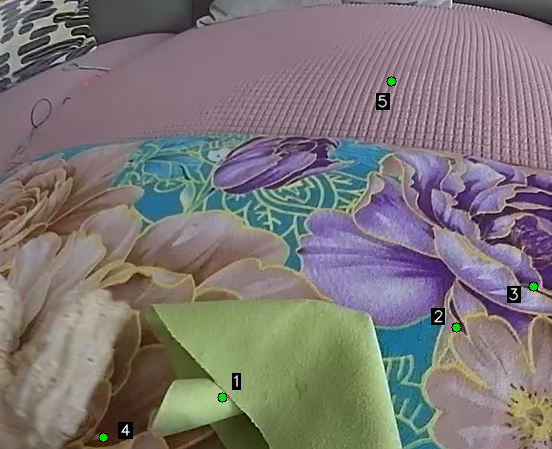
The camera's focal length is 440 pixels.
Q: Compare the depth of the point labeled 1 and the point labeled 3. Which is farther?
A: the point labeled 3
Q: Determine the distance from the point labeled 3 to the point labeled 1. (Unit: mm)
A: 134 mm
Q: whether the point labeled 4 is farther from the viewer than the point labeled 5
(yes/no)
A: no
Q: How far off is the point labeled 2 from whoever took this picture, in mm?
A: 152 mm
